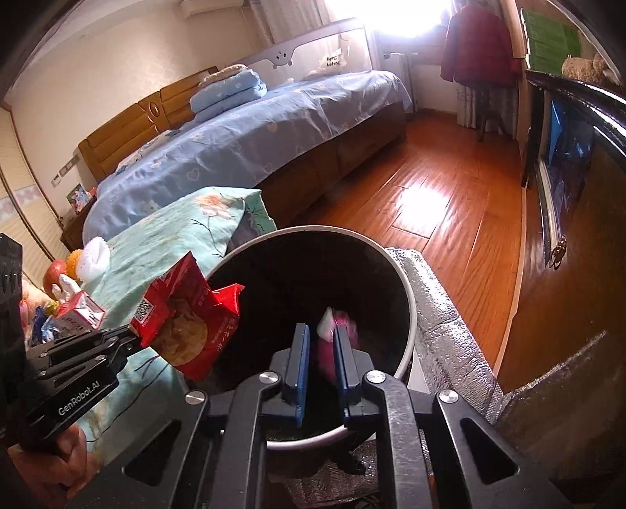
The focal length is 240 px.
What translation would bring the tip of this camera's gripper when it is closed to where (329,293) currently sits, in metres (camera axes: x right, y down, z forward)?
(0.012, -0.009, 0.143)

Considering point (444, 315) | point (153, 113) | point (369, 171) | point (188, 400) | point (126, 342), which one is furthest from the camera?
point (153, 113)

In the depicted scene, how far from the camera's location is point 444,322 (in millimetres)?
374

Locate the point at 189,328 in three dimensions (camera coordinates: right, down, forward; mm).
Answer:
(-84, 39, 138)

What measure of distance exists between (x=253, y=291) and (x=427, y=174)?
1163mm

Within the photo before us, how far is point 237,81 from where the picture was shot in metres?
1.206

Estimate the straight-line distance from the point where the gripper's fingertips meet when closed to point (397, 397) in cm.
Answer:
6.7

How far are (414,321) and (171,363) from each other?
0.535 feet

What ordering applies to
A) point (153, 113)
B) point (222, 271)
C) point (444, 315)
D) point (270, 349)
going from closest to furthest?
point (222, 271) → point (270, 349) → point (444, 315) → point (153, 113)

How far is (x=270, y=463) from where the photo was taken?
126mm

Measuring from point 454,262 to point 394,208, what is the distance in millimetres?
368

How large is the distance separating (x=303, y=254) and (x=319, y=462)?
0.643ft

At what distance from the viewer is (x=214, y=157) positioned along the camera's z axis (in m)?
0.589

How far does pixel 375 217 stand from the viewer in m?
0.949

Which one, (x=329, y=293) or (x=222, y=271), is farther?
(x=329, y=293)

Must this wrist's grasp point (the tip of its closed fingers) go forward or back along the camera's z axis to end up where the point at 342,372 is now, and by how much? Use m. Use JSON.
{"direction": "back", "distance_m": 0.046}

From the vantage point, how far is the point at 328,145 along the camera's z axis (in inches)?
36.01

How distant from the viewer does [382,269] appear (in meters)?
0.204

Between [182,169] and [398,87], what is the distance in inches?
51.99

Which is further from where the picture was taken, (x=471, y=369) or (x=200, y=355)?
(x=471, y=369)

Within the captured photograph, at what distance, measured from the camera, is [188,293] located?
5.33 inches

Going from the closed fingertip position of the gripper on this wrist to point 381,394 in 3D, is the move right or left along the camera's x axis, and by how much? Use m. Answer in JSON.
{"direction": "right", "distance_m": 0.020}

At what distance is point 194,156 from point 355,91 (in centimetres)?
80.3

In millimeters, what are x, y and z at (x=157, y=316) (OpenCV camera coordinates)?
(-104, 31, 128)

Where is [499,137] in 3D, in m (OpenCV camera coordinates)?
(1.440, -1.044, 1.295)

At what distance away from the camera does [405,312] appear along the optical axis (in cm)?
16.6

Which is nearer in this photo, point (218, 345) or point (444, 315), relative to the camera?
point (218, 345)
